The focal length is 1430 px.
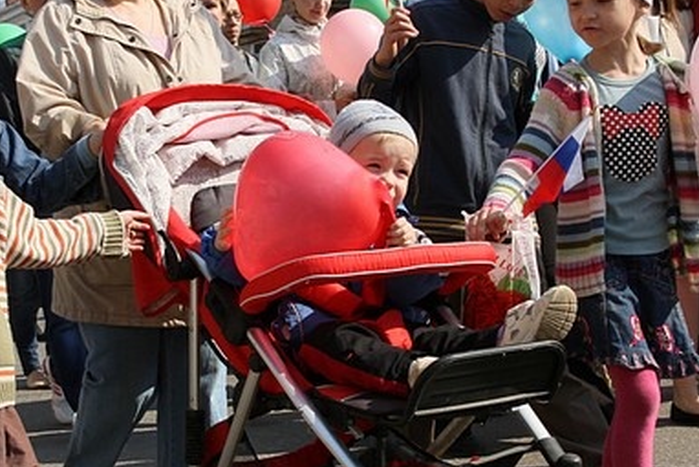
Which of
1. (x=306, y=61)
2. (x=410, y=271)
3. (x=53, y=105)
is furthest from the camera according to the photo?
(x=306, y=61)

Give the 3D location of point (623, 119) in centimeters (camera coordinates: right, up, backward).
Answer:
(77, 32, -414)

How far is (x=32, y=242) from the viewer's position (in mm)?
3543

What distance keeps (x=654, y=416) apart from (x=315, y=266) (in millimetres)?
1139

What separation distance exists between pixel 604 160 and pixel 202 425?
1.37 meters

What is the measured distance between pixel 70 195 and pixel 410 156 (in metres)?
1.10

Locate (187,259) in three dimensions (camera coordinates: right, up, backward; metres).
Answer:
(-0.44, -0.07, -3.89)

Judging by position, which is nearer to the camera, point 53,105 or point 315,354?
point 315,354

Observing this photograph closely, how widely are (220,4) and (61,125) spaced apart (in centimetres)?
356

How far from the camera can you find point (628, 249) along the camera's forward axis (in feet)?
13.5

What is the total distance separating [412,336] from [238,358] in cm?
50

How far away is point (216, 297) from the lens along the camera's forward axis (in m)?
3.79

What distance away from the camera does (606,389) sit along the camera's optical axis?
5.08 metres

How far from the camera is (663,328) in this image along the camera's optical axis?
410 cm

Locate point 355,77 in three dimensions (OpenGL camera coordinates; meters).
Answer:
(0.03, 0.73, -6.75)

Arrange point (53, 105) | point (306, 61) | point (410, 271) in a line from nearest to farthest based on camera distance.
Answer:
point (410, 271), point (53, 105), point (306, 61)

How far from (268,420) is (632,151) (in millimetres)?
3340

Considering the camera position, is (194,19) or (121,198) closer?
(121,198)

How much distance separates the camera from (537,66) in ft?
16.6

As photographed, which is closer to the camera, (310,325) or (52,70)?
(310,325)

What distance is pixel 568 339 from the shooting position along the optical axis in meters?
4.33

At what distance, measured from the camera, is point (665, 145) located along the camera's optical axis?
4.17 meters

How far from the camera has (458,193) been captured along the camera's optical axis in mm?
4866
